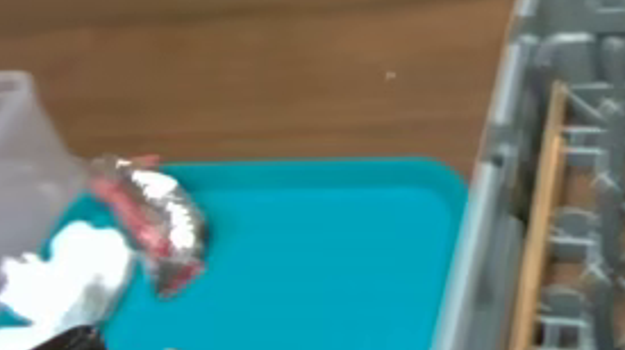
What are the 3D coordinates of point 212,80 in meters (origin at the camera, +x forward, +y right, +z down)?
(0.672, -0.084, -0.084)

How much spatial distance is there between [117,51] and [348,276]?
404 mm

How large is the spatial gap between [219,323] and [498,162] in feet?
0.683

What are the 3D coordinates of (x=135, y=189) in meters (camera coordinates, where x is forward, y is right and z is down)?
(0.527, -0.114, 0.008)

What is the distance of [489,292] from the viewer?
1.121 ft

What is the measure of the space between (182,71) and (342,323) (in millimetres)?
337

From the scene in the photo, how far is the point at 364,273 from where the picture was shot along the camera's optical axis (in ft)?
1.517

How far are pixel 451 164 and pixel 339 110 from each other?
0.117 metres

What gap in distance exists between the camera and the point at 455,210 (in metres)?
0.468

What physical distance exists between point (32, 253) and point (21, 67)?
0.304 m

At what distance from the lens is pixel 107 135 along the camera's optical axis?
664mm

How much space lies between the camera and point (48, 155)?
564 mm

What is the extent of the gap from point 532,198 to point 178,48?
0.422m

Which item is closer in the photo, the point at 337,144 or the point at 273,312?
the point at 273,312

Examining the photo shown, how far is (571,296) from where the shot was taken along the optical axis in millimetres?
372

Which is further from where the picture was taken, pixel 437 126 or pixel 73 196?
pixel 73 196

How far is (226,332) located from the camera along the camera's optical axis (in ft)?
1.542

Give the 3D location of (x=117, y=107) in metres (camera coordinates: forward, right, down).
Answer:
(0.688, -0.166, -0.061)

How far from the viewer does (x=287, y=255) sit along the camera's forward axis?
495mm

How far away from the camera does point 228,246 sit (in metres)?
0.520

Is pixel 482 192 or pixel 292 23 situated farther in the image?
pixel 292 23

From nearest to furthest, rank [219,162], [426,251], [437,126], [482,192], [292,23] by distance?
[482,192], [426,251], [437,126], [219,162], [292,23]

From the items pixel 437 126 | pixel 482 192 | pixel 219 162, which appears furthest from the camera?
pixel 219 162
